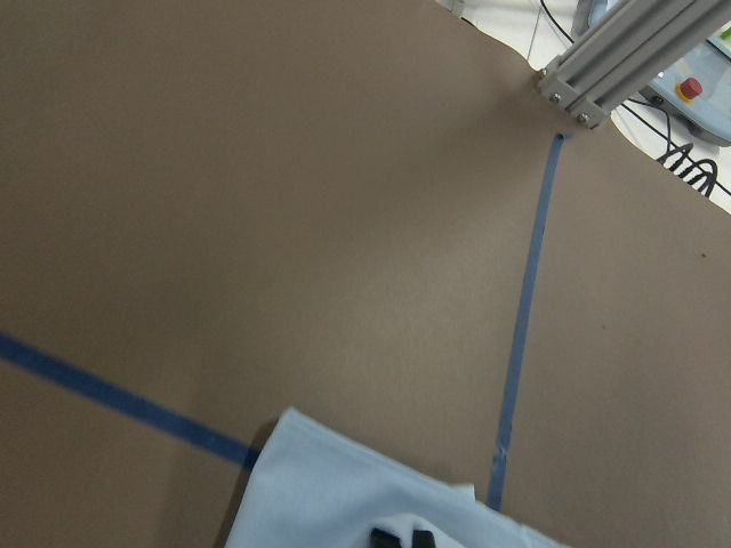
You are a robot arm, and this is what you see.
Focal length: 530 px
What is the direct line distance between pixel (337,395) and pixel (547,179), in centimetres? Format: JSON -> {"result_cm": 27.0}
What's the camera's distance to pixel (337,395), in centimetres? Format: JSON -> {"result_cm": 30.1}
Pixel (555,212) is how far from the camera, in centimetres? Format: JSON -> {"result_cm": 43.8}
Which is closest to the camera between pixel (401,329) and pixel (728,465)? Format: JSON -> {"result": "pixel (401,329)"}
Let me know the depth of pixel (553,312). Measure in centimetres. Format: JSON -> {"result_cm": 39.6}
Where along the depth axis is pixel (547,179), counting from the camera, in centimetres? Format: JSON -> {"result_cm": 44.9}
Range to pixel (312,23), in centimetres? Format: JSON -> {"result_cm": 39.9}
